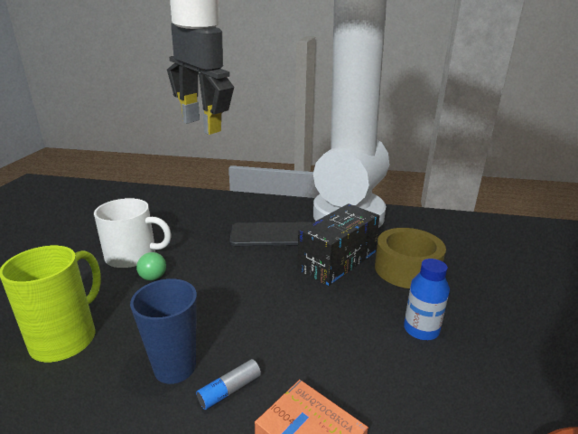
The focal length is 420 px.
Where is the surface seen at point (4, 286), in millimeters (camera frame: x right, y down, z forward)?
(-308, 75, 456)

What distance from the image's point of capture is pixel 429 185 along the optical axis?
8.069ft

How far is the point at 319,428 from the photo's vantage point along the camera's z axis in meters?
0.40

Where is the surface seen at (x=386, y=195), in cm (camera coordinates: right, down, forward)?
(65.0, -14.1, 278.3)

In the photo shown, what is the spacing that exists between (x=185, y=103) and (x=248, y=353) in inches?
13.15

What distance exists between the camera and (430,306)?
511 millimetres

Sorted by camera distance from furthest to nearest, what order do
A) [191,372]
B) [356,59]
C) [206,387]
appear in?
[356,59], [191,372], [206,387]

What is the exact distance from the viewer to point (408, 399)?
457mm

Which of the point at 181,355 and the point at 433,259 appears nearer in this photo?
the point at 181,355

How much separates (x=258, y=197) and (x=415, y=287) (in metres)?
0.47

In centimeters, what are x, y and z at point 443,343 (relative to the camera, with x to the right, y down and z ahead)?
(19.6, 16.0, 53.1)

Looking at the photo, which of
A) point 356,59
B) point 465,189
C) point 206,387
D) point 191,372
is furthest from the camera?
point 465,189

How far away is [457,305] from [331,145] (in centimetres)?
34.4

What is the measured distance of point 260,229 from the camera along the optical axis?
77.1cm

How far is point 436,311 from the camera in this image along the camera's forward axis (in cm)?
51.4

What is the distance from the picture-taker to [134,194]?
0.92 m

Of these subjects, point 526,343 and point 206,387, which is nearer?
point 206,387

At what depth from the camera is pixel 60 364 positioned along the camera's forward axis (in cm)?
49.5

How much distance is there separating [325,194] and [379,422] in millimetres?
422

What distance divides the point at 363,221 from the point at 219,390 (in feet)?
1.12

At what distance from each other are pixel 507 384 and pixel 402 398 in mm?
125

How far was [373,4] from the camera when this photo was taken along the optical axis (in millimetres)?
629
